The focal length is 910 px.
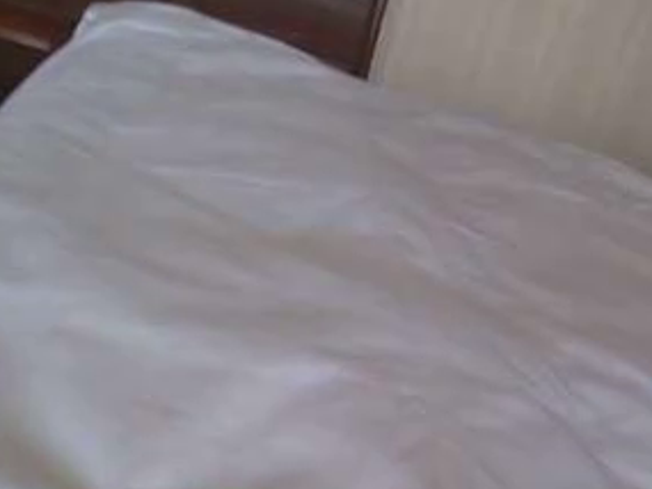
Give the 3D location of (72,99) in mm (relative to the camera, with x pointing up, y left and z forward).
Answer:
(123, 218, 842)

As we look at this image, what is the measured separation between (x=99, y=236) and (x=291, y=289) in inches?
4.11

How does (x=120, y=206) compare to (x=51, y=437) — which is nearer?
(x=51, y=437)

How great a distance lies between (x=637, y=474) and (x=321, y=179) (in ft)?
1.267

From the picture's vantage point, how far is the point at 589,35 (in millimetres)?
3424

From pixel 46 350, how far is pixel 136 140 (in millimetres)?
398

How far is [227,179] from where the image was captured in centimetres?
69.4

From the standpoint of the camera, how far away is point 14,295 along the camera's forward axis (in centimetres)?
41.5

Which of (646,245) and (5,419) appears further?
(646,245)

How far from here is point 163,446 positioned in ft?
1.103

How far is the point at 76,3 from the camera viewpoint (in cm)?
286.3

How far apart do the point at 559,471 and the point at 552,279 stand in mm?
300

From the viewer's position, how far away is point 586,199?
988 millimetres

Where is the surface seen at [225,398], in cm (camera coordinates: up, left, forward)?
(-6.4, 4.1, 37.2)

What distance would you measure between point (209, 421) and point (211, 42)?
3.196ft

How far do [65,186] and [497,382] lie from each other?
299mm

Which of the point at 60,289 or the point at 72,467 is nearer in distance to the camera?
the point at 72,467

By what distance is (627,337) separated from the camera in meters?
0.590

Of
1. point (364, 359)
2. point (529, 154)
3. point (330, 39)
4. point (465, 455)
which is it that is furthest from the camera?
point (330, 39)

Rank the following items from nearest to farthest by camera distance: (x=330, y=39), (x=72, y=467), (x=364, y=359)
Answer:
(x=72, y=467), (x=364, y=359), (x=330, y=39)

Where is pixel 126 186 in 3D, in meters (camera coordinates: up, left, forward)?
(0.036, 0.128, 0.621)

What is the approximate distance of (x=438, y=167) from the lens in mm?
928

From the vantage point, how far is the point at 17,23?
4.662 ft
